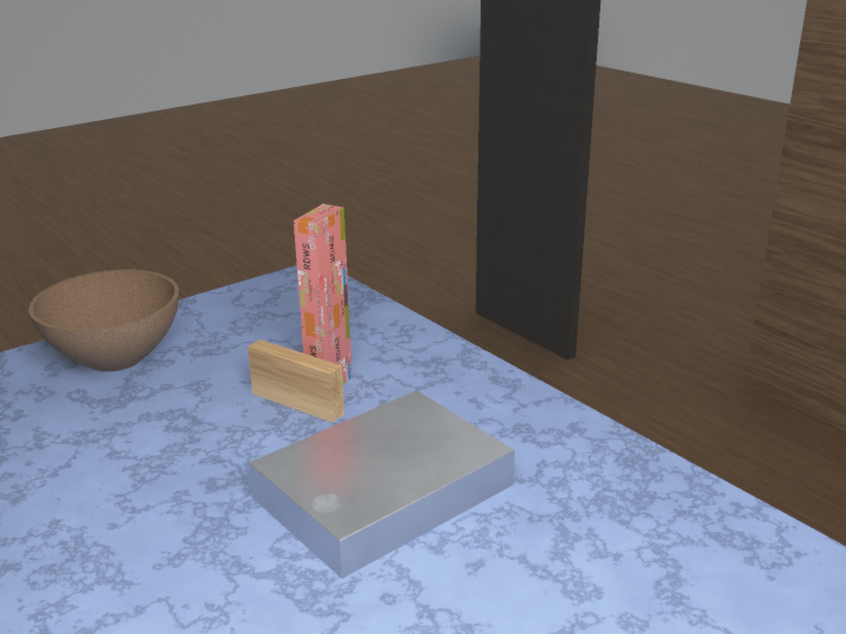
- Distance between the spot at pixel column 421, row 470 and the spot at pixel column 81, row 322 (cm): 48.5
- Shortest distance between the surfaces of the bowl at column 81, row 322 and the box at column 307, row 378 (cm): 10.7
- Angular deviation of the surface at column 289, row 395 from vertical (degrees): 0
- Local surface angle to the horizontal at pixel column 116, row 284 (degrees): 74
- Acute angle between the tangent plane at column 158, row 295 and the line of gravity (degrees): 22
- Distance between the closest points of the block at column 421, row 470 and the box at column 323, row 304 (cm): 9.2
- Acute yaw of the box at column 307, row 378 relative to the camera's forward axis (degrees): 57
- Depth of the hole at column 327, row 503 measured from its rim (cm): 1.3
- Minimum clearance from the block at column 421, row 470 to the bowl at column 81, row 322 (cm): 24.3
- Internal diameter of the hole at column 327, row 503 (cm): 2.4
